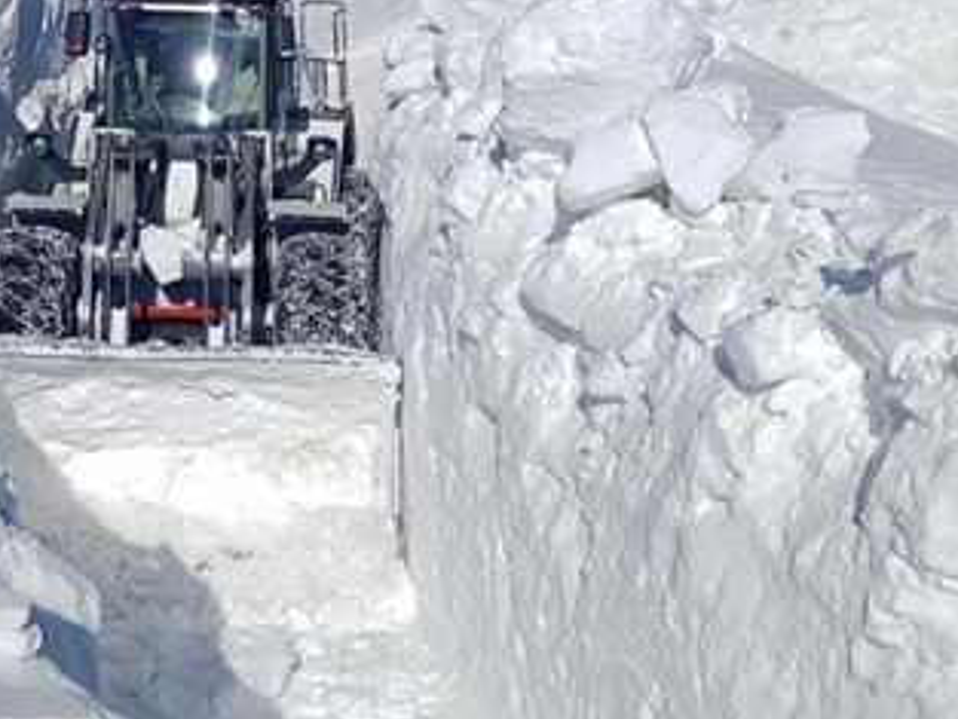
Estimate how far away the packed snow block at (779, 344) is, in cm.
666.8
